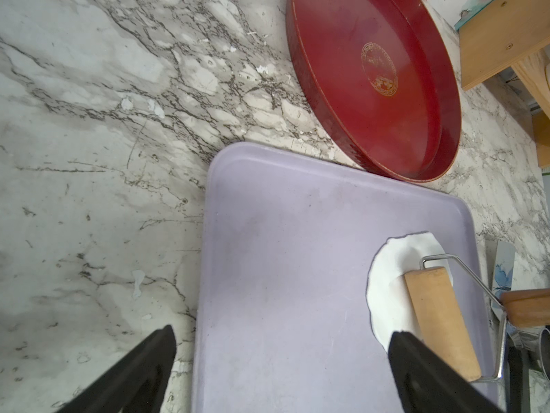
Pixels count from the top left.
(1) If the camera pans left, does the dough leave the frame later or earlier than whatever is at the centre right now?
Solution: earlier
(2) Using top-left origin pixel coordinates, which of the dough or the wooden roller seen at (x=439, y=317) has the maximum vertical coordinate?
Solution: the wooden roller
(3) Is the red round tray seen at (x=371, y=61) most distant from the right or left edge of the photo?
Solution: left
